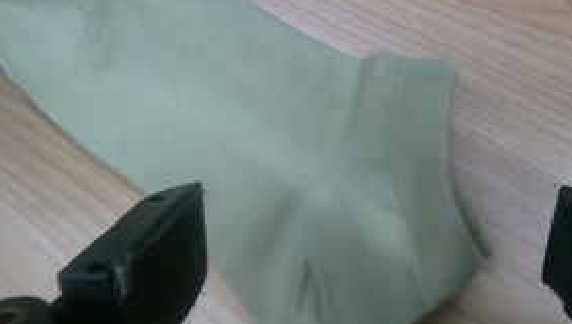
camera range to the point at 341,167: 15 centimetres.
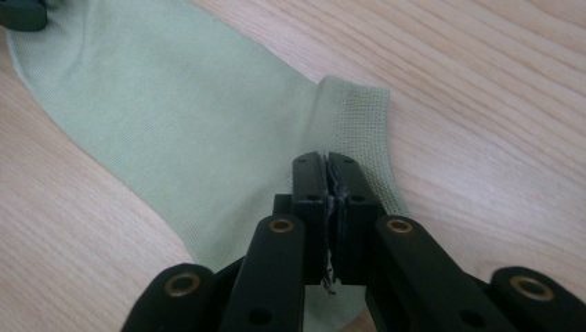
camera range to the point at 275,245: 6 centimetres.
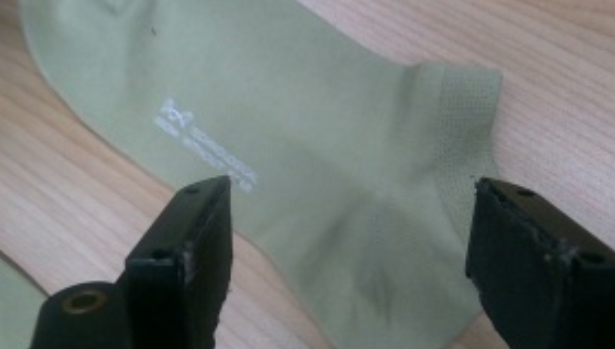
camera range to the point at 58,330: 6 centimetres.
